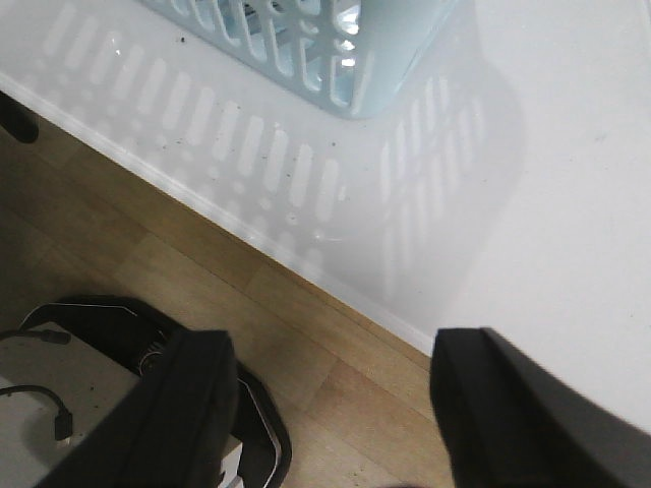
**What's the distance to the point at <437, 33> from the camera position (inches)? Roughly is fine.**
14 in

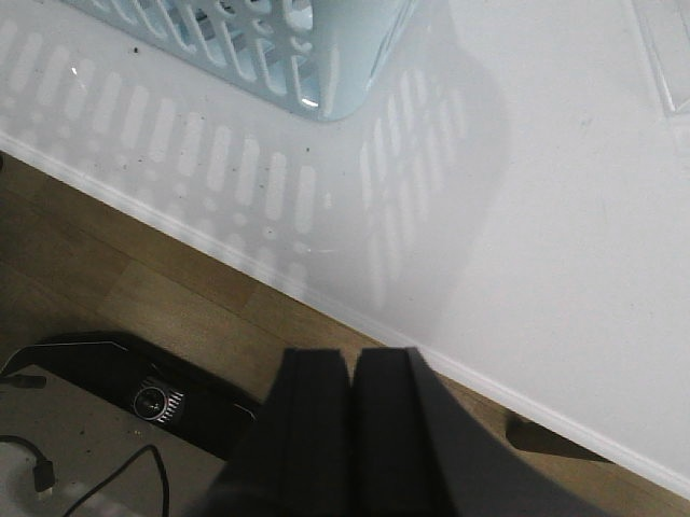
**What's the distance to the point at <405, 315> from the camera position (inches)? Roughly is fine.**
12 in

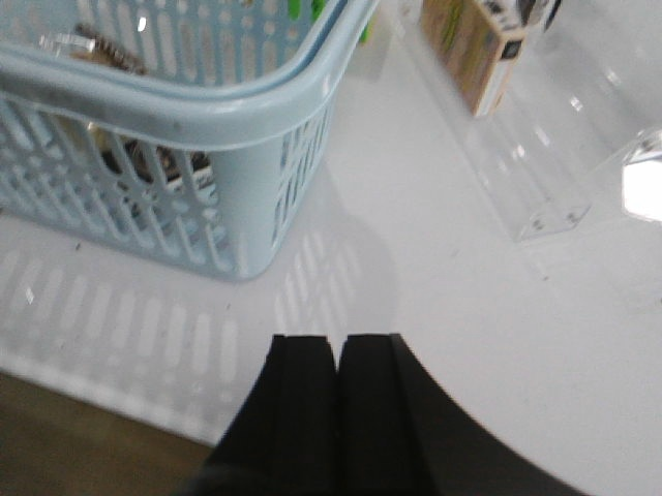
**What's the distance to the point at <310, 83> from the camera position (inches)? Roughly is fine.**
9 in

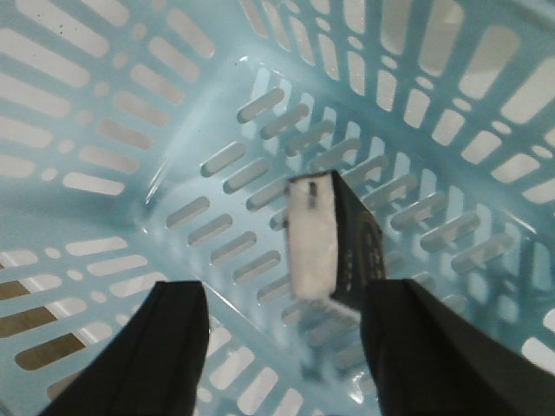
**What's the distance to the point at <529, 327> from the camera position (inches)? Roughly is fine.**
10 in

